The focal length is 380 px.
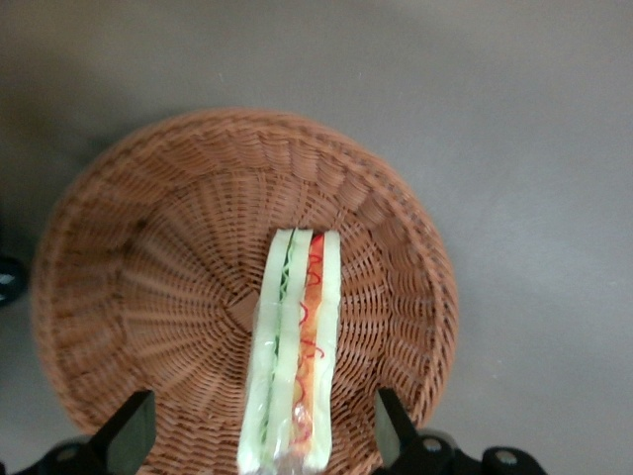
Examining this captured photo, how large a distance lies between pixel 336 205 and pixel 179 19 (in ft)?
0.600

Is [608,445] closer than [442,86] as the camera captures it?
No

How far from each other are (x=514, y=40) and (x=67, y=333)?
1.287ft

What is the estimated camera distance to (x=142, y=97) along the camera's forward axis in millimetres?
294

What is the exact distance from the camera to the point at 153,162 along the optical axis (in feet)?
0.838

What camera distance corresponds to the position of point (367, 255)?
29.3 centimetres

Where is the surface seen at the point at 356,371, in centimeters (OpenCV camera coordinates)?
(2.9, 10.2, 30.3)

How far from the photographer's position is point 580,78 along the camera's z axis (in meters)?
0.289

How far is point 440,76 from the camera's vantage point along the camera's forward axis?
0.290m

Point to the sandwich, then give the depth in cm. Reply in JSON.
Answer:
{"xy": [296, 346], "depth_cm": 22.8}

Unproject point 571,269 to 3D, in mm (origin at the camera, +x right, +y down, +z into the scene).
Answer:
(204, 22, 309)

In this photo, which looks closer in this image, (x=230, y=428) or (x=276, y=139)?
(x=276, y=139)

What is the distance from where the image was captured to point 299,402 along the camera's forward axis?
0.215 metres

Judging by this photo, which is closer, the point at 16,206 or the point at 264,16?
the point at 264,16

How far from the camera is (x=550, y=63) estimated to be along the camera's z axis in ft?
0.944

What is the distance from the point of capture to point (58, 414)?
32.8 cm

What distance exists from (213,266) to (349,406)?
0.153 metres

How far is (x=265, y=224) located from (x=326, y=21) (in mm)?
159
